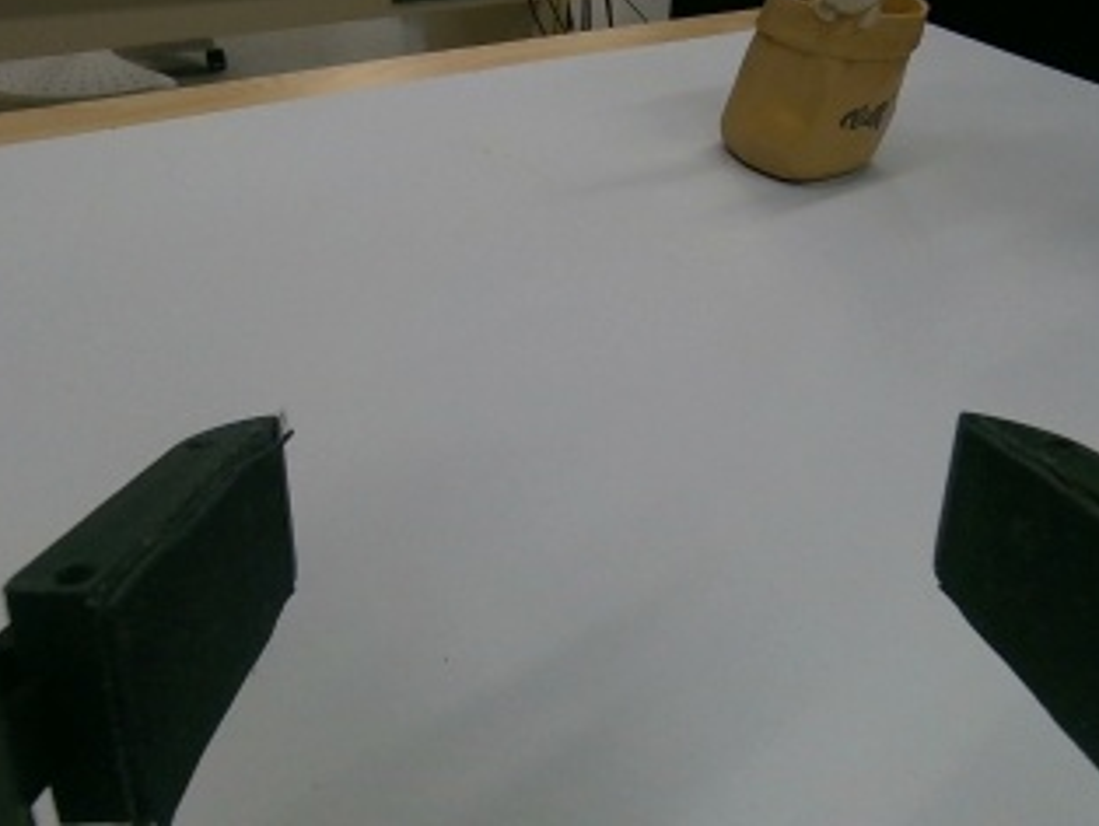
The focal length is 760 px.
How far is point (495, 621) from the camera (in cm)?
18.5
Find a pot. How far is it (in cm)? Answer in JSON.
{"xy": [820, 85], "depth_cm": 34.2}
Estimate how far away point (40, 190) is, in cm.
32.0
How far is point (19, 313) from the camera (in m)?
0.260
